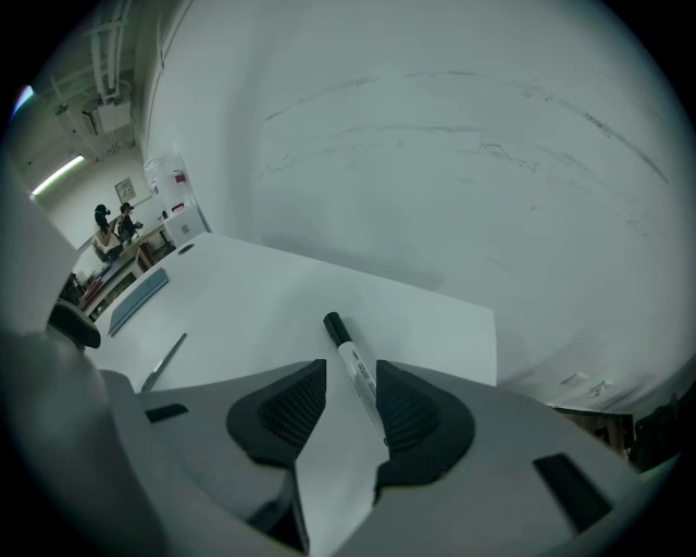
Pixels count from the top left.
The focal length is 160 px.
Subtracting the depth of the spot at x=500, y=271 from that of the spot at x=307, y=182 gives 4.7 inches.
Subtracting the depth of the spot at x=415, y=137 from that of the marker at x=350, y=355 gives -3.9 inches.
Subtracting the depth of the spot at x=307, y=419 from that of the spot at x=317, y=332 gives 3.7 inches.
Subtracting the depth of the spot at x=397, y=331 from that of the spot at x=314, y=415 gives -3.1 inches.
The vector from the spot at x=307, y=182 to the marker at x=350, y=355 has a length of 17.7 inches.
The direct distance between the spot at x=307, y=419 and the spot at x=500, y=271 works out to 16.9 inches.
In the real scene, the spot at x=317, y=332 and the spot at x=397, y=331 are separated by 3.3 inches, point to point.
